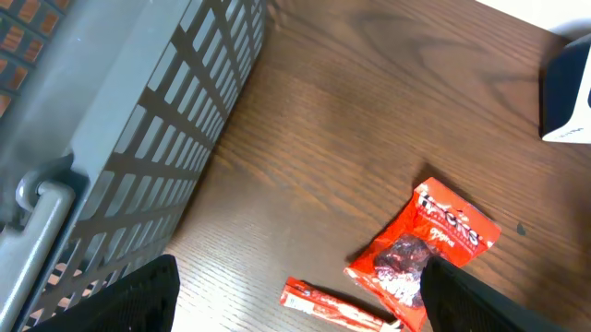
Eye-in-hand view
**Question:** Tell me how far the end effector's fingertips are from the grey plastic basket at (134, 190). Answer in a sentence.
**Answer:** The gap is 13.3 cm.

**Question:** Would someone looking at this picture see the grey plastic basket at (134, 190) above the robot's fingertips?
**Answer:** Yes.

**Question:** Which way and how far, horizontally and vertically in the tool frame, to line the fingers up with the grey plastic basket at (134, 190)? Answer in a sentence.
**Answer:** Shift 9.9 cm left and 2.1 cm down.

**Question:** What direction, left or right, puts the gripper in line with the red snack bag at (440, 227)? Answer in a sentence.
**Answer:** Pretty sure it's right.

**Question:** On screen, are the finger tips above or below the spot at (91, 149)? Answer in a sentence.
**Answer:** In the picture, the finger tips are below the spot at (91, 149).

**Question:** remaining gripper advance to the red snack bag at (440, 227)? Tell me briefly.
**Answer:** About 21.1 cm.

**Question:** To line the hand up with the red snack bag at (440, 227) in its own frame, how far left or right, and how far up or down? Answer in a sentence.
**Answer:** Go 16.6 cm right and 14.5 cm down.

